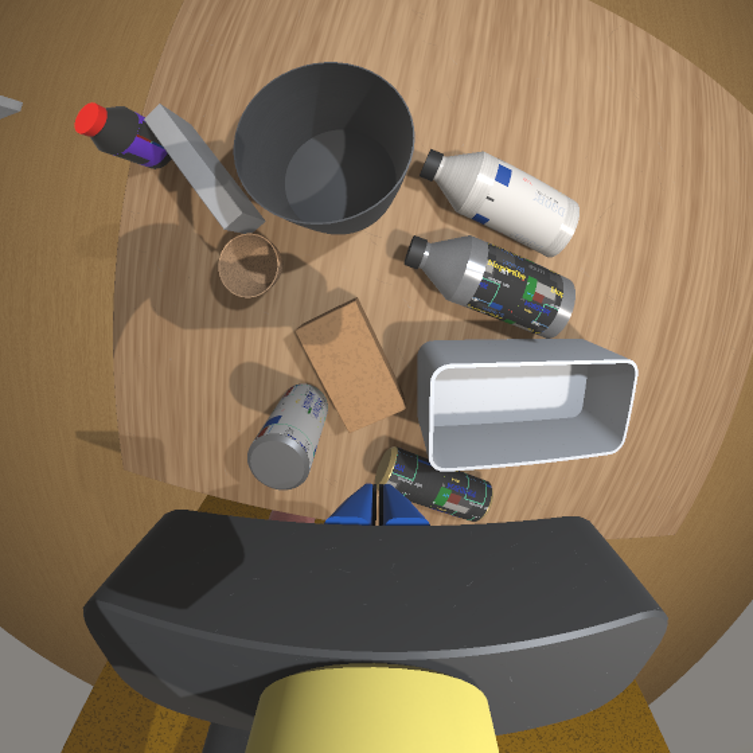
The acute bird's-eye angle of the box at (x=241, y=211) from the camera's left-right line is 54°.
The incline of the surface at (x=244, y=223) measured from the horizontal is 90°.
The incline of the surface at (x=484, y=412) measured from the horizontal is 0°.
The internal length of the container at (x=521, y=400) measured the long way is 0.206 metres.
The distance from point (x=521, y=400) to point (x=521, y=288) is 0.150 metres.
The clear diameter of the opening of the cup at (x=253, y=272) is 0.057 metres.
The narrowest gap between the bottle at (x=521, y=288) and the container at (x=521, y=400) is 0.008 metres.
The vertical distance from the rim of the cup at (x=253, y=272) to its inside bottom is 0.051 metres.
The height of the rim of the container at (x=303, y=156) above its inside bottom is 0.134 metres.
